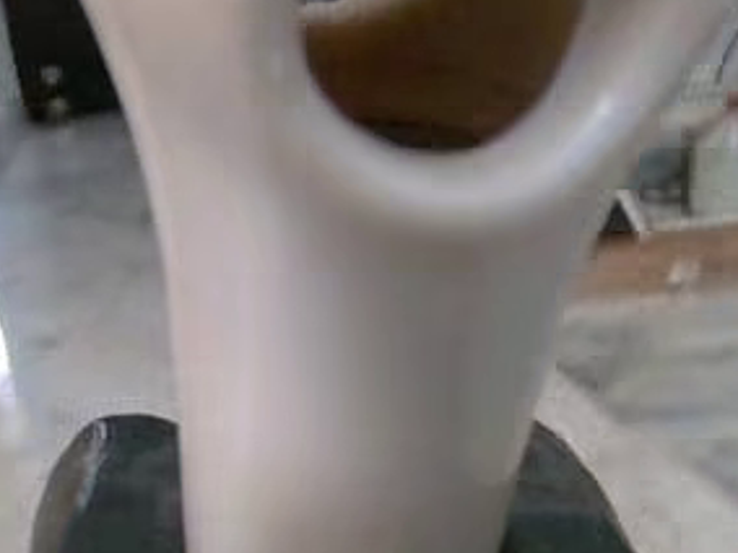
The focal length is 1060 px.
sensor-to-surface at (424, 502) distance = 0.060m.
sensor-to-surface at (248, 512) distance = 0.061m.
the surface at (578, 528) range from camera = 0.071m.
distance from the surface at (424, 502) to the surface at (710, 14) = 0.033m.
